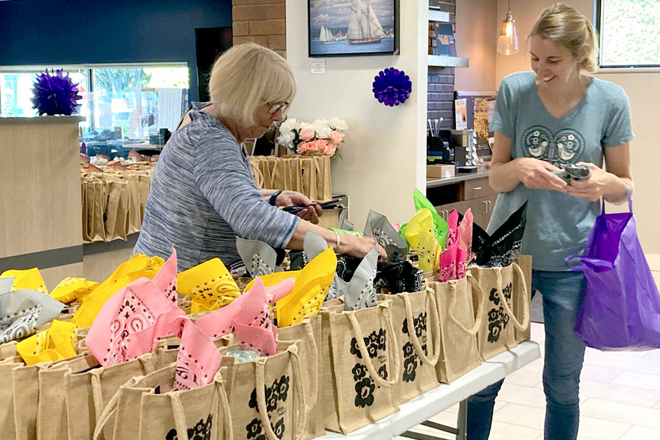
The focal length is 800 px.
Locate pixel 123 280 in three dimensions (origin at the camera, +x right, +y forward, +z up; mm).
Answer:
(-432, 1667, -127)

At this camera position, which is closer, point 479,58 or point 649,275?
point 649,275

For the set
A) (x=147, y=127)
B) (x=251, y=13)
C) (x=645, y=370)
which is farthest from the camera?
(x=147, y=127)

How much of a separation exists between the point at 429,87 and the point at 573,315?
5218 mm

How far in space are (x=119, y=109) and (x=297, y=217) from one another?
8.78m

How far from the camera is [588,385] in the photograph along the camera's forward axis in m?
4.36

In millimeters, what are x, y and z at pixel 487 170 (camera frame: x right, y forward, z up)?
(1459, 7363, 457)

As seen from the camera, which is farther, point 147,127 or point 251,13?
point 147,127

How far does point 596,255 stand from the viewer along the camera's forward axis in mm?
2486

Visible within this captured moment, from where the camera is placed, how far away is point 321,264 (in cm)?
166

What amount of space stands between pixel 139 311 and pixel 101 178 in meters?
3.12

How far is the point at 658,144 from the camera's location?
297 inches

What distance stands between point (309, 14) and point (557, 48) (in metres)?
3.71

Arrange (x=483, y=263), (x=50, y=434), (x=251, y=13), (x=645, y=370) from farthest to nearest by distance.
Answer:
(x=251, y=13), (x=645, y=370), (x=483, y=263), (x=50, y=434)

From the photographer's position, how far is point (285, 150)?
19.8 ft

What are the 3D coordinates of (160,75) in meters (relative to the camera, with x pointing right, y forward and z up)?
(-2.17, 10.20, 1.85)

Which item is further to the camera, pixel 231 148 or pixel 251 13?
pixel 251 13

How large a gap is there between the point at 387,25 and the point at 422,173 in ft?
3.55

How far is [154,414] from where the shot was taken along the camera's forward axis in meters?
1.20

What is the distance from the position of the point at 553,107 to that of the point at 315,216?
846mm

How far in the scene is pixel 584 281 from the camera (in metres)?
2.56

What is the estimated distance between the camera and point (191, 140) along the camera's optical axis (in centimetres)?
222

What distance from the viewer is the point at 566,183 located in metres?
2.43
